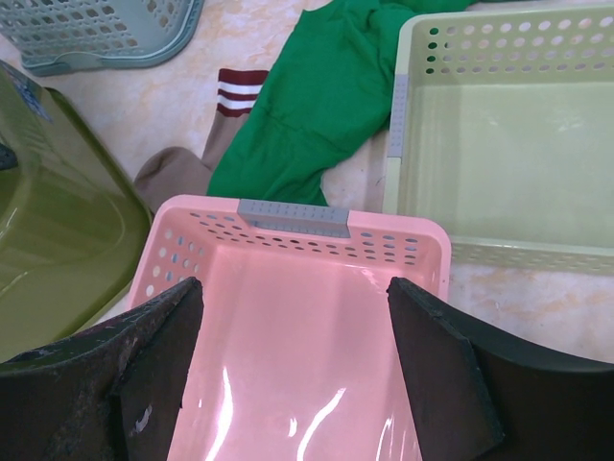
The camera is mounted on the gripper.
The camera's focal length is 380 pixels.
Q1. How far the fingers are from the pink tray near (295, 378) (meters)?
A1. ~0.19 m

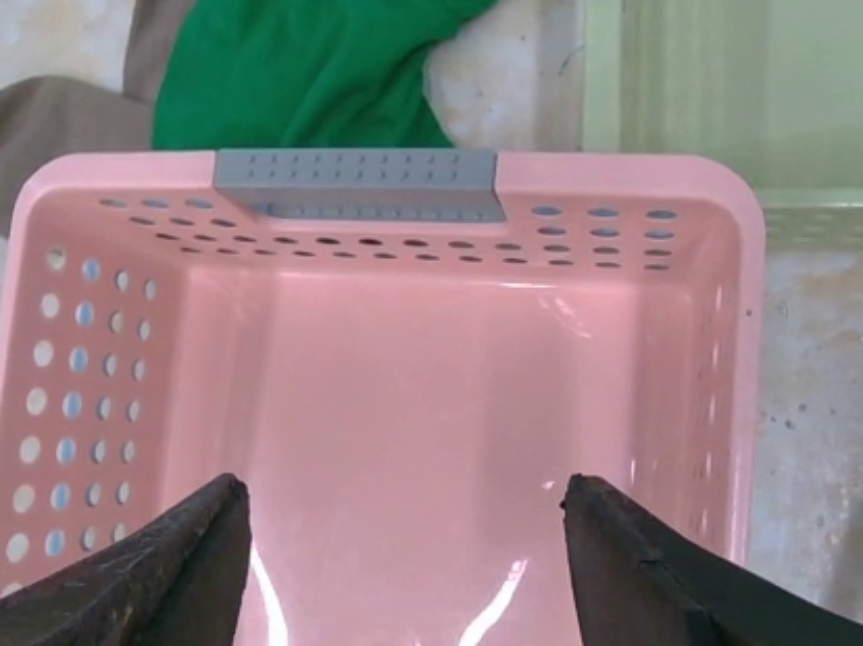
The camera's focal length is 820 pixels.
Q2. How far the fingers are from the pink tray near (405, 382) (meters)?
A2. ~0.15 m

